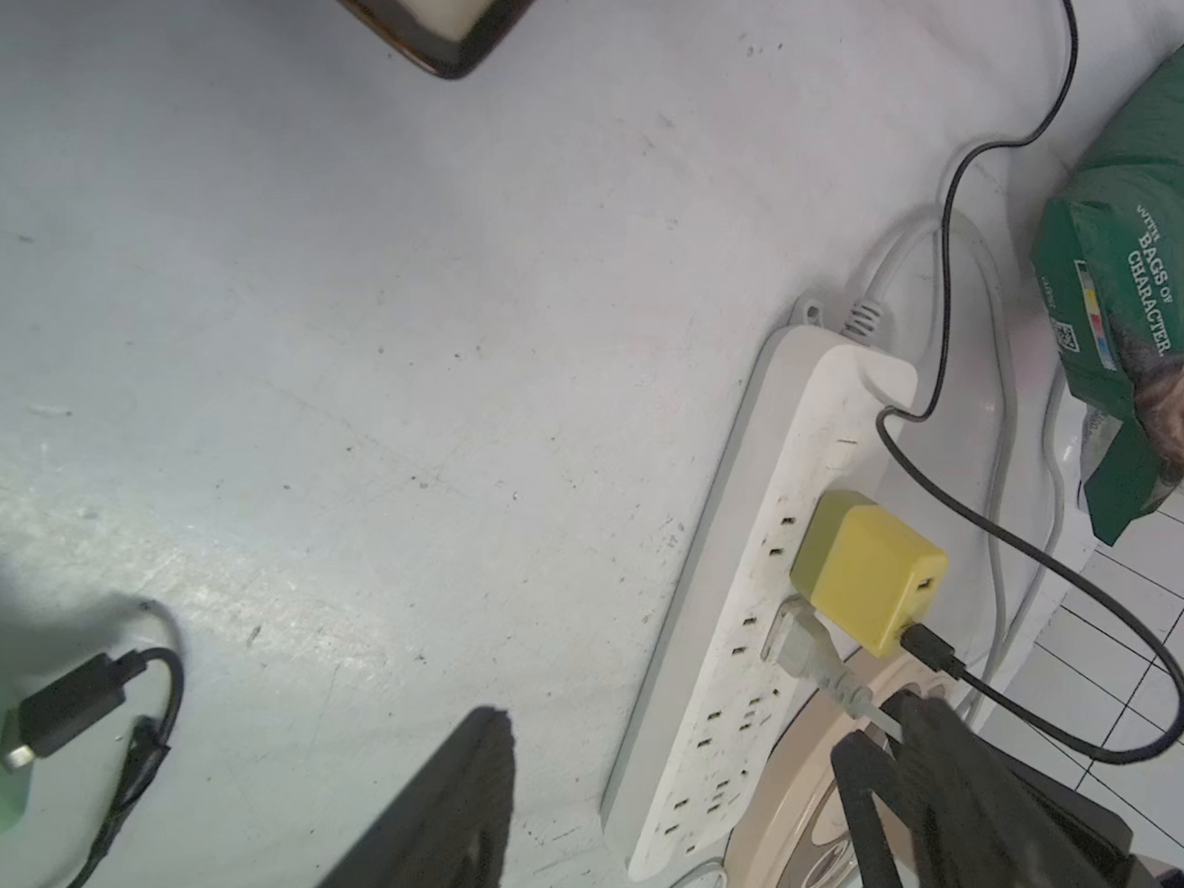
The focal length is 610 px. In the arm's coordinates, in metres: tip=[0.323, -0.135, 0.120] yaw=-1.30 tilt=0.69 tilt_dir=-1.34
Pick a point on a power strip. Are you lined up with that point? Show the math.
Power strip: pixel (712, 712)
Spot straight below the gripper: (436, 433)
Gap right in the image ~ 0.081 m
Gap up in the image ~ -0.154 m
Image right, in the arm's axes = (cos(yaw), sin(yaw)) = (cos(-1.30), sin(-1.30)) = (0.267, -0.964)
Image up, in the arm's axes = (-sin(yaw), cos(yaw)) = (0.964, 0.267)
Move = gap right * image right + gap up * image up = 0.081 * (0.267, -0.964) + (-0.154) * (0.964, 0.267) = (-0.127, -0.119) m
Target = tip + move = (0.323, -0.135) + (-0.127, -0.119) = (0.196, -0.254) m
Distance to move = sqrt((-0.127)**2 + (-0.119)**2) = 0.174 m
Lined up (within 0.02 m)? 0.174 >= 0.02, so no
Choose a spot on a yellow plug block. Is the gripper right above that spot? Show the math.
Yellow plug block: pixel (868, 570)
Spot straight below the gripper: (436, 433)
Gap right in the image ~ 0.127 m
Gap up in the image ~ -0.080 m
Image right, in the arm's axes = (cos(yaw), sin(yaw)) = (cos(-1.30), sin(-1.30)) = (0.267, -0.964)
Image up, in the arm's axes = (-sin(yaw), cos(yaw)) = (0.964, 0.267)
Move = gap right * image right + gap up * image up = 0.127 * (0.267, -0.964) + (-0.080) * (0.964, 0.267) = (-0.043, -0.144) m
Target = tip + move = (0.323, -0.135) + (-0.043, -0.144) = (0.280, -0.279) m
Distance to move = sqrt((-0.043)**2 + (-0.144)**2) = 0.150 m
Lined up (within 0.02 m)? 0.150 >= 0.02, so no
